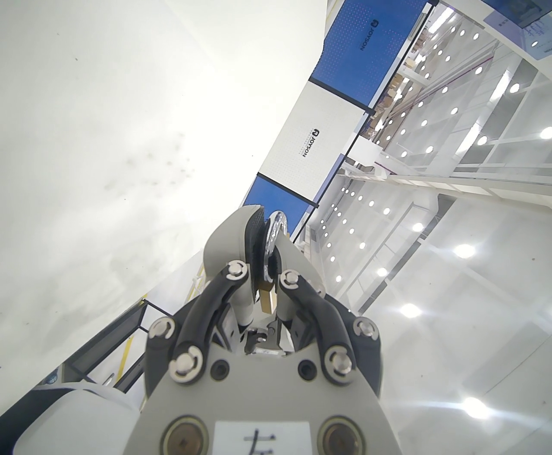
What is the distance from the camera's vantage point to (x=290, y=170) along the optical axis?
9.735 ft

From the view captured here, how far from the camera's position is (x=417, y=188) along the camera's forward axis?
29.934 feet

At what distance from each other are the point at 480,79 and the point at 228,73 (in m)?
11.641

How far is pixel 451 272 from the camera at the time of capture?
6.735 meters

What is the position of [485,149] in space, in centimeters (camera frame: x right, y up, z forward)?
(719.9, 258.4, 627.6)

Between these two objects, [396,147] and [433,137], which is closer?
[433,137]

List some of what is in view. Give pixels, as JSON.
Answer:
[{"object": "small padlock", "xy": [267, 301]}]

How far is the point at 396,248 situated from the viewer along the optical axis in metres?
8.926

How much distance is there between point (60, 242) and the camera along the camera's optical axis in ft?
0.464

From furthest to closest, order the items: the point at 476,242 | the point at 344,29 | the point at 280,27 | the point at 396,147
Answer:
the point at 396,147
the point at 476,242
the point at 344,29
the point at 280,27

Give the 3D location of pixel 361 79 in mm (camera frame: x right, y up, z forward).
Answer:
(1157, 1835, 2469)

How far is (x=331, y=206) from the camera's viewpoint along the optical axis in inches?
488.49

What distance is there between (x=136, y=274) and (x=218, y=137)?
224 mm

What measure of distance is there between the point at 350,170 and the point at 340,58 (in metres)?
9.738

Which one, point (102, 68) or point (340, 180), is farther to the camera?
point (340, 180)

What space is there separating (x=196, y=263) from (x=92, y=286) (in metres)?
3.124

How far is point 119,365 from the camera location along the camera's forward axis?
239.4 cm

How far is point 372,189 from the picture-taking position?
11125 mm
